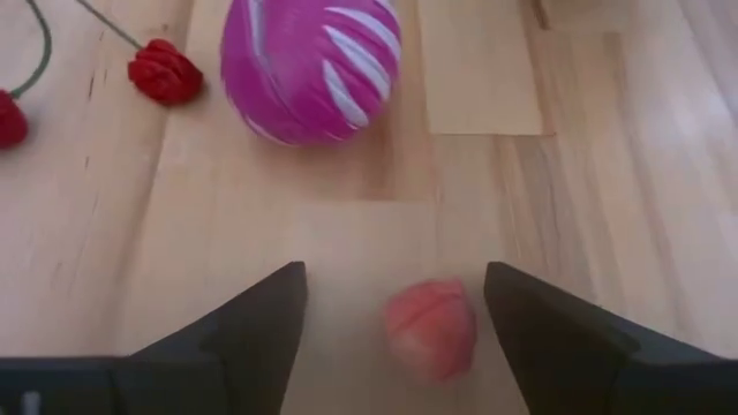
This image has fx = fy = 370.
### How much further from the camera does the wooden desk located at 577,173 appear to be than the purple striped ball located at 308,63? Give it in mm. Tell me briefly.
The wooden desk located at 577,173 is farther by 30 mm.

### how far is it the purple striped ball located at 308,63 to the small pink knobbly toy fruit located at 429,329
Give it in mm. Tell me briefly.
The distance is about 73 mm.

### Let me know the depth of the point at 269,108. Give it in mm. Tell me briefly.
The depth is 97 mm.

